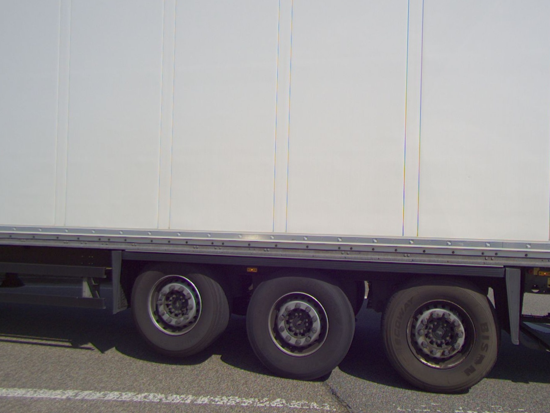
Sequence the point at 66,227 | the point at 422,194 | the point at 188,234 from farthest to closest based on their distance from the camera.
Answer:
the point at 66,227, the point at 188,234, the point at 422,194

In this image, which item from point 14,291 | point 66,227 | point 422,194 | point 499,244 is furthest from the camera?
point 14,291

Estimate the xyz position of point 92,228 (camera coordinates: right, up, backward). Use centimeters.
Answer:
(-192, -22, -447)

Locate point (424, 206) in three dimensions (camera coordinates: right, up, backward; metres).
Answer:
(1.45, 0.00, -3.85)

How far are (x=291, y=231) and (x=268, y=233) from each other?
40 centimetres

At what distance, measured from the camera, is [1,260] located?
5437 mm

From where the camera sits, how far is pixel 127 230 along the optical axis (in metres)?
4.34

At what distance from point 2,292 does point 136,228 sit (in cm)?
545

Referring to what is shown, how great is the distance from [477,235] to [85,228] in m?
4.00

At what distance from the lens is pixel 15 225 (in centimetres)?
476

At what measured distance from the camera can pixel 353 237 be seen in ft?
12.0

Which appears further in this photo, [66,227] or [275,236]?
[66,227]

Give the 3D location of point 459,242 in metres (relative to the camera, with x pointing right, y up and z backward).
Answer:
(1.60, -0.30, -3.41)

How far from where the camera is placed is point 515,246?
10.9 ft

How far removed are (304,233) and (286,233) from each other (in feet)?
0.58

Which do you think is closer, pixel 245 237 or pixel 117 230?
pixel 245 237

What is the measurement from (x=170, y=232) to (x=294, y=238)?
1273mm

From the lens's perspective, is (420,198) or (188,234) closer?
(420,198)

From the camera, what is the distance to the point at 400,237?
3.86 m

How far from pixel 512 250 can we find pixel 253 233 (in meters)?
2.42

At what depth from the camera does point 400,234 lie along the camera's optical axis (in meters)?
3.94

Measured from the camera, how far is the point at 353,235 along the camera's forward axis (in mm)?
3660

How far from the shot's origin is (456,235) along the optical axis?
376cm
